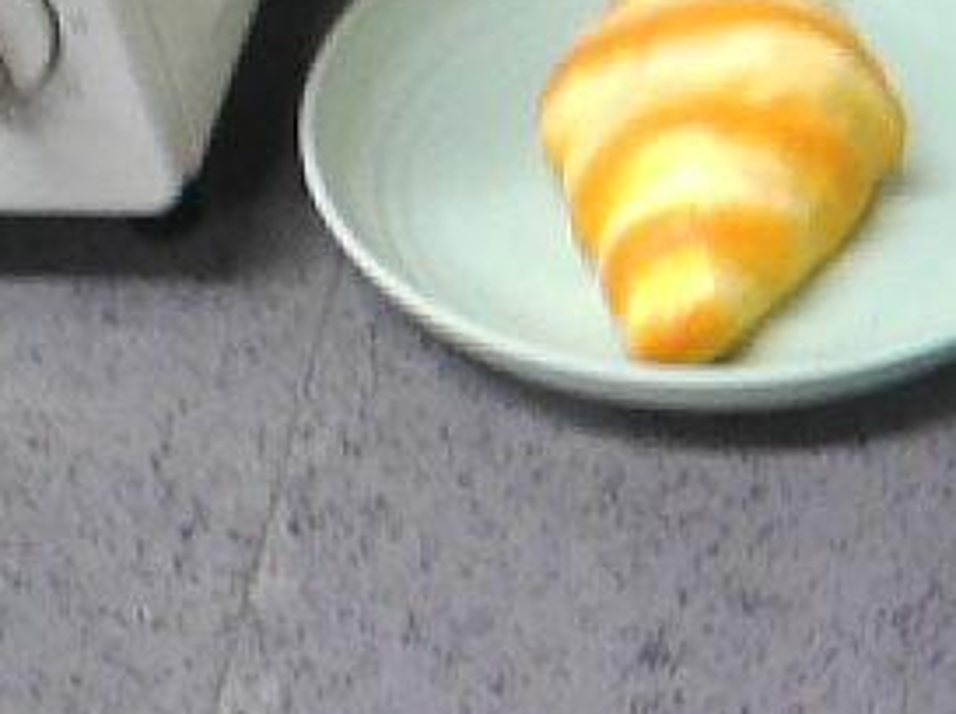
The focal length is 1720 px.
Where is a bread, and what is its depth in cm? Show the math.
Location: (723, 124)
Edges: (574, 226), (859, 41)
Size in the image = √((859 − 574)² + (226 − 41)²) = 340 px
Real size ≈ 7.4 cm
Distance from the camera = focal length × real size ÷ size in the image = 1720 × 7.4 ÷ 340 = 37.4 cm
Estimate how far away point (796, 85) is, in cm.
37.2
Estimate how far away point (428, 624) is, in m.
0.343
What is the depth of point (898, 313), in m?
0.383
